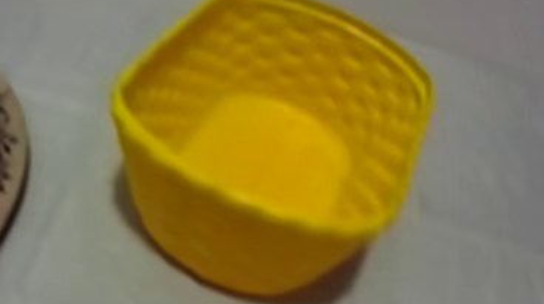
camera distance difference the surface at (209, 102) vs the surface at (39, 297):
13.6 cm.
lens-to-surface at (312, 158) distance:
47.4 cm.
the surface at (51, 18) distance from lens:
52.0 cm.
